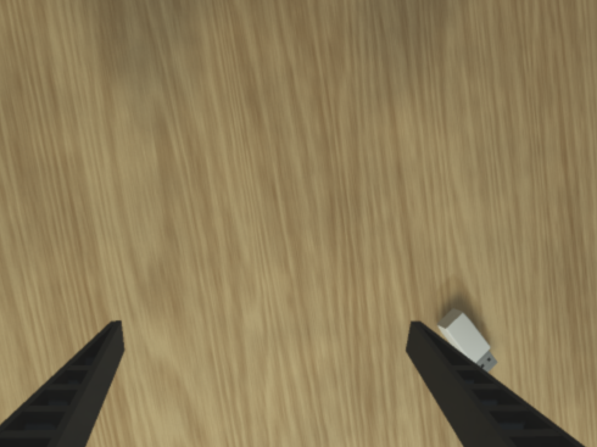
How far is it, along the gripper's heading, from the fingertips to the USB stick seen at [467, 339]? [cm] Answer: 7.0 cm
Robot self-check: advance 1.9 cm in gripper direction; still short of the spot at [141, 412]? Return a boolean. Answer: true
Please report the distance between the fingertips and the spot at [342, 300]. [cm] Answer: 9.4 cm
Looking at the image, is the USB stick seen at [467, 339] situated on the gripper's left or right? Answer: right
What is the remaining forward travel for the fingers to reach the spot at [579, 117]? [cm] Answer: 12.6 cm
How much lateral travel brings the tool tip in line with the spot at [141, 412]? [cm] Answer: 5.8 cm left
